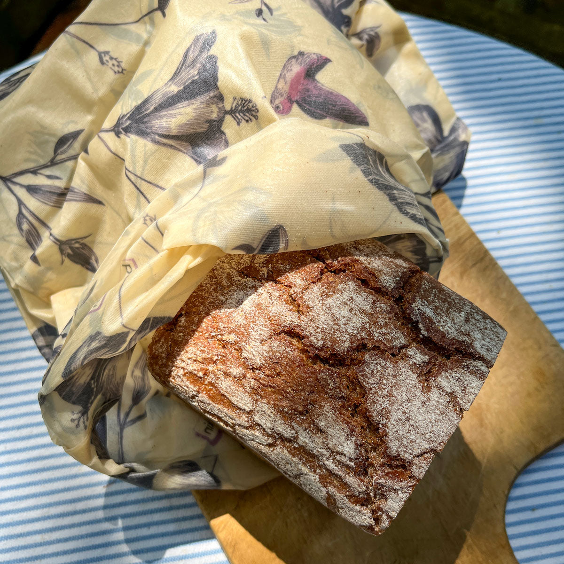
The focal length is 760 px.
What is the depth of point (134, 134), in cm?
44.2
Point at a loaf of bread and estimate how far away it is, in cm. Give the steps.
Pixel: (331, 369)
Edge pixels: (161, 327), (469, 403)
Span in pixels = sqrt((469 - 161)^2 + (403 - 327)^2) = 317 px
True span ≈ 17.0 cm
Depth = focal length * true span / span in pixels = 760 * 17.0 / 317 = 40.8 cm
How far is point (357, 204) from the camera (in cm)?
41.1
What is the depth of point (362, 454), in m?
0.401
